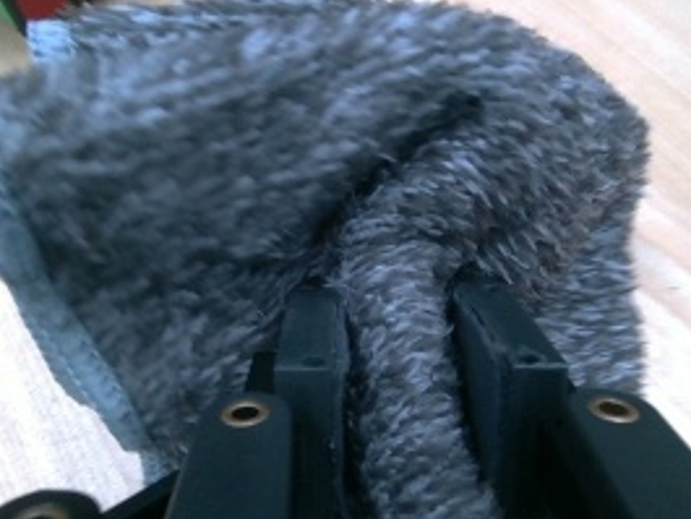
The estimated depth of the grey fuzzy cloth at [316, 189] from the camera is 8.3 cm.
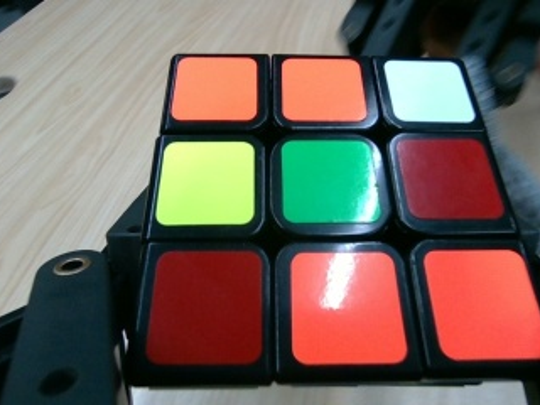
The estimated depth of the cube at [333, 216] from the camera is 7.0 cm.
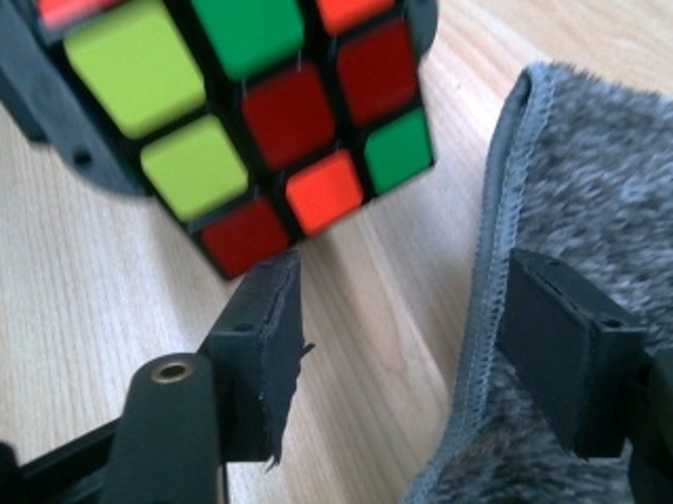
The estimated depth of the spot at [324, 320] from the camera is 13.9 cm.
